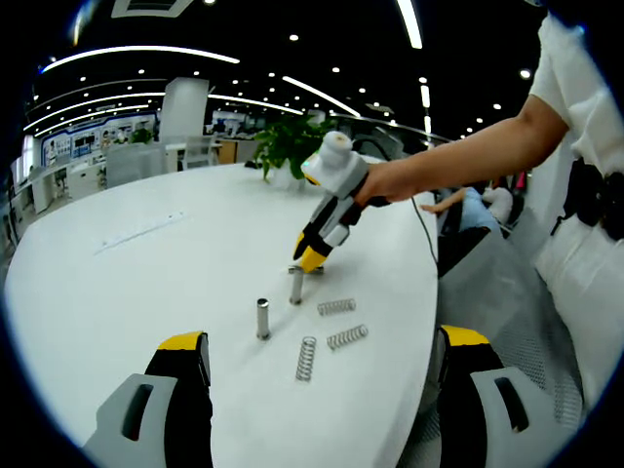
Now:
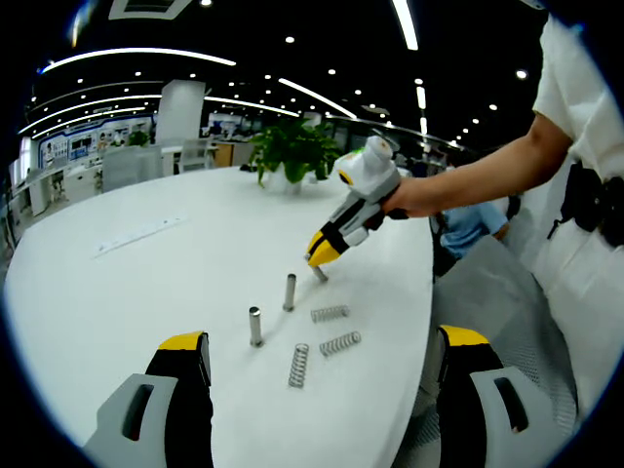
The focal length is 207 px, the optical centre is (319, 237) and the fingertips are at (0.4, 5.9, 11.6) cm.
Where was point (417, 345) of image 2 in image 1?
[423, 339]
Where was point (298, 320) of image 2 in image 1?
[305, 313]
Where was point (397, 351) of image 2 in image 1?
[403, 346]
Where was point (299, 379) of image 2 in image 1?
[307, 372]
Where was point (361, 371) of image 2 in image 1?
[368, 365]
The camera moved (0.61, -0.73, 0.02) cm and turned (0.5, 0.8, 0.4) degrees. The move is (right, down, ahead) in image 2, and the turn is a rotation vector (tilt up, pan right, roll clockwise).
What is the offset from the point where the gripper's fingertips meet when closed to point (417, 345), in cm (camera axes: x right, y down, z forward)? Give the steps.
In image 1: (423, 339)
Lens distortion: too large to triangulate
Depth by eye ~ 24.5 cm
Right of the camera ~ 14.2 cm
Down from the camera ~ 15.6 cm
Offset = (right, down, depth) - fingertips = (14.2, 15.6, 24.5) - (0.4, 5.9, 11.6) = (13.8, 9.7, 12.9) cm
Between the fingers? no
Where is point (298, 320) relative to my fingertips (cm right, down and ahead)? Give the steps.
In image 1: (305, 313)
Lens distortion: small
Without the rotation = (305, 313) rotated by (-0.5, -0.8, -0.4) degrees = (303, 315)
Shift in x = 303 - 298 = 5 px, too small to triangulate
Depth by eye ~ 26.6 cm
Right of the camera ~ -2.8 cm
Down from the camera ~ 11.3 cm
Offset = (right, down, depth) - fingertips = (-2.8, 11.3, 26.6) - (0.4, 5.9, 11.6) = (-3.2, 5.4, 15.0) cm
Between the fingers? no
